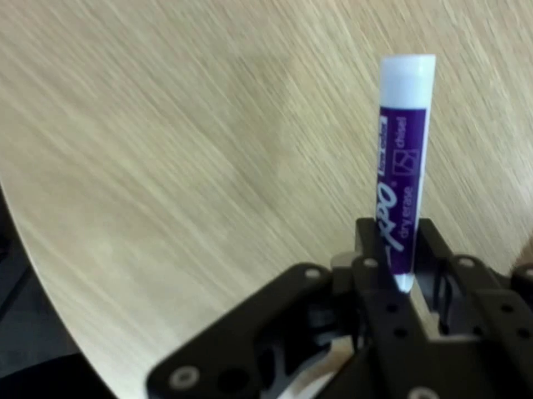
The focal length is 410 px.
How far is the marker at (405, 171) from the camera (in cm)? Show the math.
Real size ≈ 1.6 cm
Edge pixels: (377, 169), (424, 174)
Apparent size = sqrt((424 - 377)^2 + (174 - 169)^2) = 47 px
Depth = focal length * real size / apparent size = 410 * 1.6 / 47 = 14.0 cm
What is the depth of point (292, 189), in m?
0.228
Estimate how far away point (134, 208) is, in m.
0.224
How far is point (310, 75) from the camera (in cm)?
20.3
